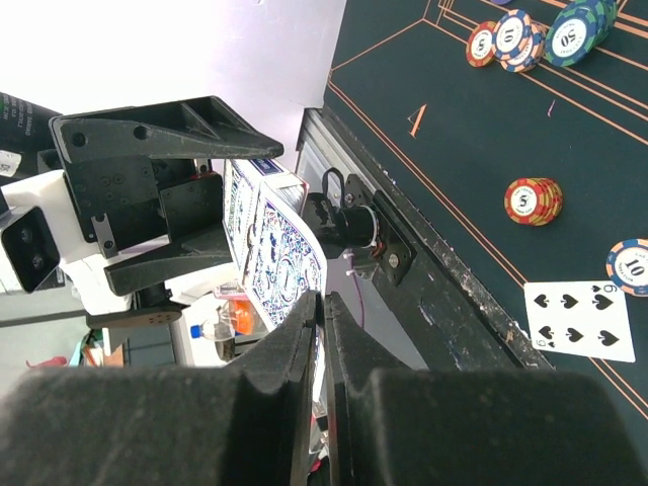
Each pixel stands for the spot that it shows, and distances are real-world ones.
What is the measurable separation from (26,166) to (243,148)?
0.549ft

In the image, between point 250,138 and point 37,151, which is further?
point 37,151

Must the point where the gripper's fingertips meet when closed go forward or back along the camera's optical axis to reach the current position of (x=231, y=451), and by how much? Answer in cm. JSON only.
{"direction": "back", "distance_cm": 11.1}

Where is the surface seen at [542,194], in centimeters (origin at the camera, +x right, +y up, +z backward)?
(18.6, 4.5, -33.6)

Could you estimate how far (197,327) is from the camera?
0.915 m

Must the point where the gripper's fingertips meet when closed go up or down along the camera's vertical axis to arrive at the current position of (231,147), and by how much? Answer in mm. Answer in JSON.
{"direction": "up", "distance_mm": 77}

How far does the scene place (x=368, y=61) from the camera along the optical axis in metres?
0.583

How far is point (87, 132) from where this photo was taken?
0.713 feet

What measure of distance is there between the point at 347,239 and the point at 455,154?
0.188 meters

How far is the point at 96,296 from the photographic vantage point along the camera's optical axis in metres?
0.498

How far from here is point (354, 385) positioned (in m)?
0.064

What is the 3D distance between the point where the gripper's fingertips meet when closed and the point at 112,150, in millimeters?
161

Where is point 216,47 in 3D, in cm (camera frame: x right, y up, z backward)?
(-17.6, 32.5, -64.1)

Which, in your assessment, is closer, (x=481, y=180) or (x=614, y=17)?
(x=614, y=17)

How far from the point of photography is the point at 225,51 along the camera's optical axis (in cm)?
65.0

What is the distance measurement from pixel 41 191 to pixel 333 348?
230 millimetres

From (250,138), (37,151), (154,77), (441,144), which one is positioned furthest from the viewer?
(154,77)

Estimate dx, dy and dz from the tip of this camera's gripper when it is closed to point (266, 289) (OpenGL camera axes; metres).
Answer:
(-0.028, -0.002, -0.056)

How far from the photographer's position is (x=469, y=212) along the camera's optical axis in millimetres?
438

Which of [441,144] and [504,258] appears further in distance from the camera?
[441,144]

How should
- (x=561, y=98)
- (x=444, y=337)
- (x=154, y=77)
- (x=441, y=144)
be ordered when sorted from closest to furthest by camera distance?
(x=561, y=98), (x=441, y=144), (x=444, y=337), (x=154, y=77)

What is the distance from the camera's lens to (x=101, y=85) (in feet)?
2.029

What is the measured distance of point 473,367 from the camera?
1.507 feet

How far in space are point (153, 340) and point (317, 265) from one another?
264.8 centimetres

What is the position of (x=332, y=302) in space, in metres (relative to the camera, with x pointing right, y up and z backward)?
(0.003, -0.018, -0.130)

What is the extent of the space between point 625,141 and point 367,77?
380 millimetres

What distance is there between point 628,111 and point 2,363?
3249mm
